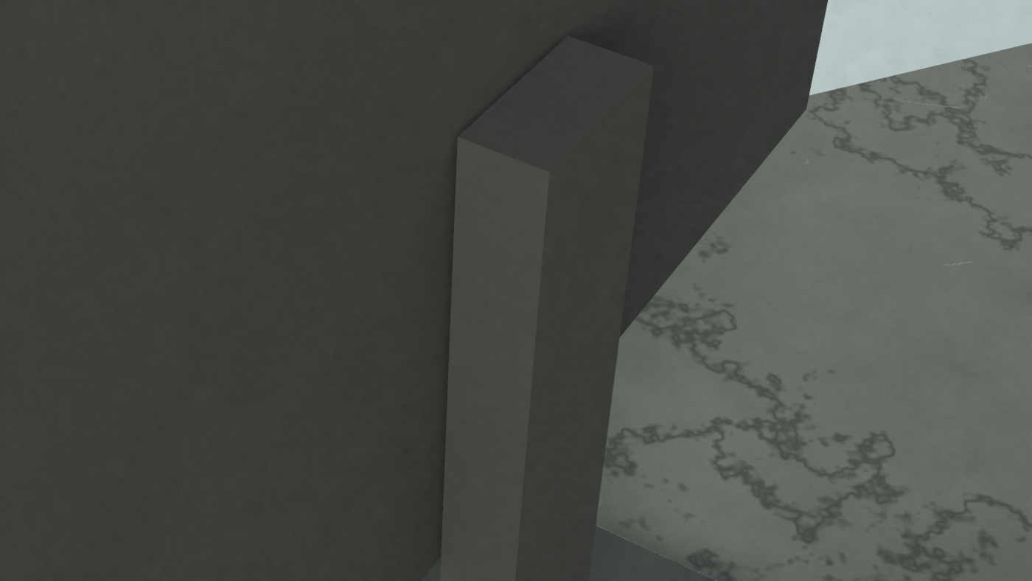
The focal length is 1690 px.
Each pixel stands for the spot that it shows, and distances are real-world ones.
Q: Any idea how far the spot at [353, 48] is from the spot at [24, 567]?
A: around 0.120 metres
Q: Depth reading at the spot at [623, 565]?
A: around 0.656 metres
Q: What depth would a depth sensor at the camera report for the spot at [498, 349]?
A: around 0.436 metres
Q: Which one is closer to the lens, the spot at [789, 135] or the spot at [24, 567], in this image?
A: the spot at [24, 567]
